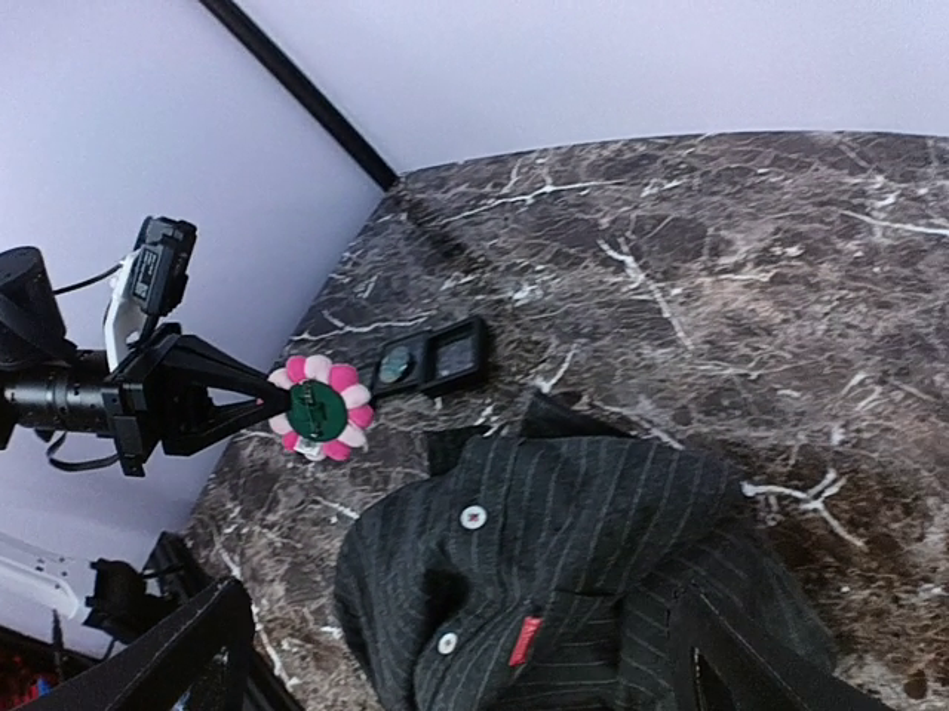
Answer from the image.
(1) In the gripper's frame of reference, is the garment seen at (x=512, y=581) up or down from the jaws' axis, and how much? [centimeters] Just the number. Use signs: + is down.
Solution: 10.1
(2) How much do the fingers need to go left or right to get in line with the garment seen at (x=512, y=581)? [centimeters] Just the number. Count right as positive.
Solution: 2.3
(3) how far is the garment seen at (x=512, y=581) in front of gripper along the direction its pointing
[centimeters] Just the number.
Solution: 9.1
